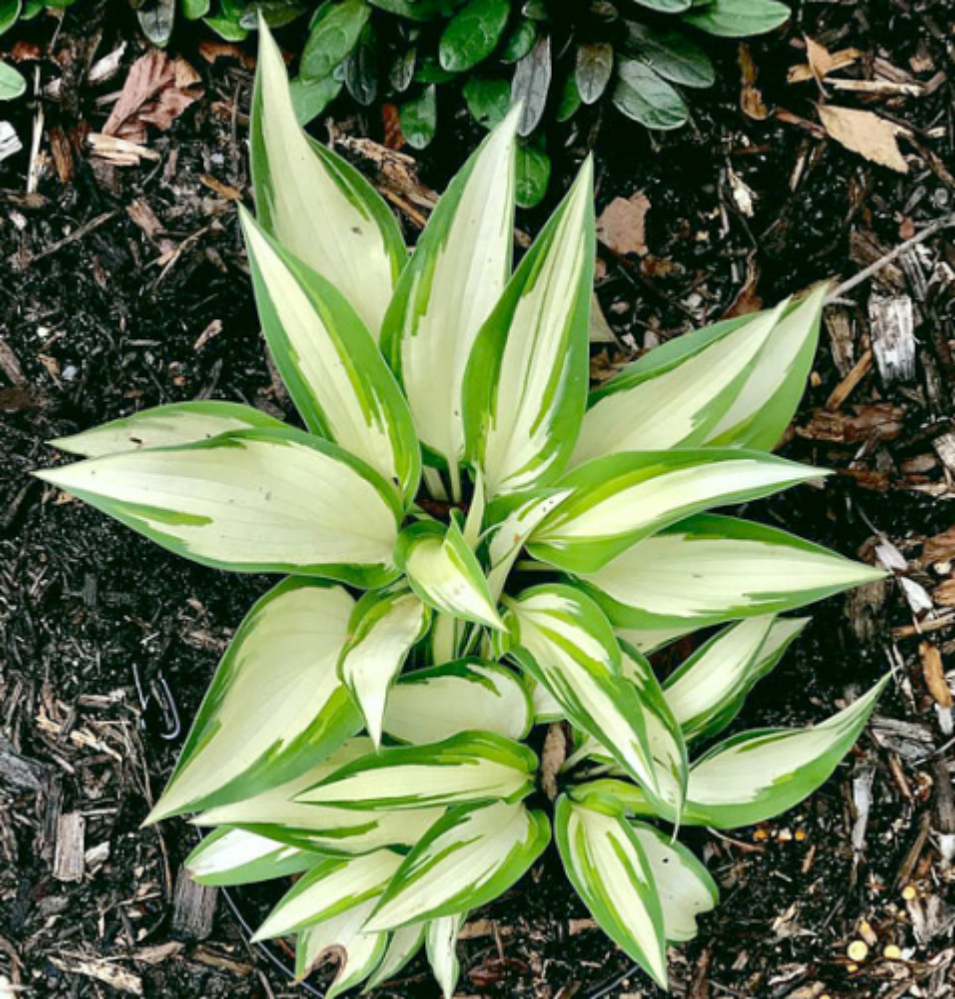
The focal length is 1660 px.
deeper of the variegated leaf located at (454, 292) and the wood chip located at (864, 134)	wood chip
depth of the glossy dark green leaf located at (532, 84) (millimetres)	637
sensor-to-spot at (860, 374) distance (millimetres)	695
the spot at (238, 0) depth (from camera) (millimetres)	658
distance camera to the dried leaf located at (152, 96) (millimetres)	686
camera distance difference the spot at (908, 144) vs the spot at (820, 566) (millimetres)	129
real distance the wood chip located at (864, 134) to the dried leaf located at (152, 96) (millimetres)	295
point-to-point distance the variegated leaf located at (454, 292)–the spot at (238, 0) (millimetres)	175
